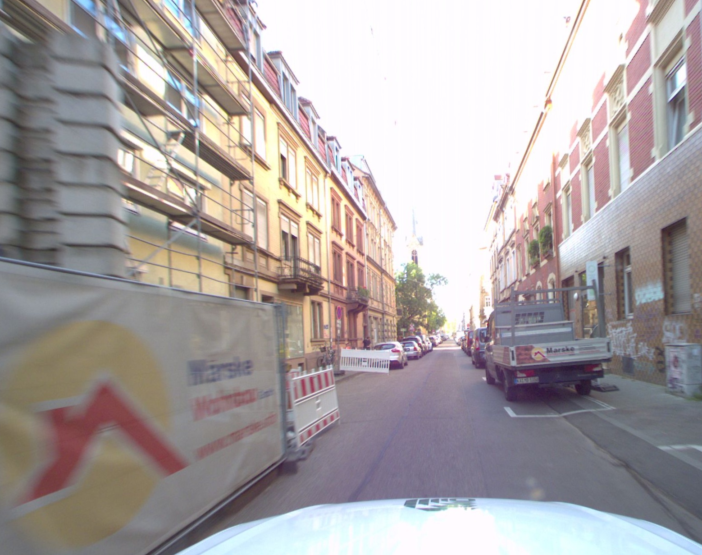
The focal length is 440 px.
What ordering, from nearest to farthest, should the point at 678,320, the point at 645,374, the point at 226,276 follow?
the point at 678,320 < the point at 645,374 < the point at 226,276

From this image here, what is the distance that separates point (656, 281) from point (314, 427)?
8622mm

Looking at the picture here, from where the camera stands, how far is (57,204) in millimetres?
4985

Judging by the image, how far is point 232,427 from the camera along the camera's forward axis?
416 cm

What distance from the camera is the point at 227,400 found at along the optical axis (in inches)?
163

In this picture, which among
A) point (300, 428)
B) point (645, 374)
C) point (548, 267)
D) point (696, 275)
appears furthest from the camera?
point (548, 267)

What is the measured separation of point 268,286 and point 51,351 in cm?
1521

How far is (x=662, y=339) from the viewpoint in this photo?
9.09 metres

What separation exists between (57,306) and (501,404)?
807 cm

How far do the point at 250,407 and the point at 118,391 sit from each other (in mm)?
1757

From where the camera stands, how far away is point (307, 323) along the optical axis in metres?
21.7

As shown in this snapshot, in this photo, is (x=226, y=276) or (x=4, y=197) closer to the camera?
(x=4, y=197)

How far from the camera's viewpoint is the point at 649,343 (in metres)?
9.75

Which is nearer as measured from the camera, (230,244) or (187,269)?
(187,269)

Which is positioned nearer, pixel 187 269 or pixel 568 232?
pixel 187 269

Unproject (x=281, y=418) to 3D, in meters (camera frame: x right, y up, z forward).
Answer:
(-0.78, -1.64, 5.19)

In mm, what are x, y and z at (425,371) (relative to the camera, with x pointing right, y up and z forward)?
(3227, -3980, 18288)

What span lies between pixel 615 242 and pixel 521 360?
21.2 feet

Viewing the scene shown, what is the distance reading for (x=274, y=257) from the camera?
1852 centimetres

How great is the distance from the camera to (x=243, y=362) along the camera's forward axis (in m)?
4.54

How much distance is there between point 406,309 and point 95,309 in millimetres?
62523

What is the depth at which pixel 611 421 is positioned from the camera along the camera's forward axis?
6070 millimetres

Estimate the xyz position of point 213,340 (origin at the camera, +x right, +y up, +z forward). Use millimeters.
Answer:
(-1151, -556, 4039)
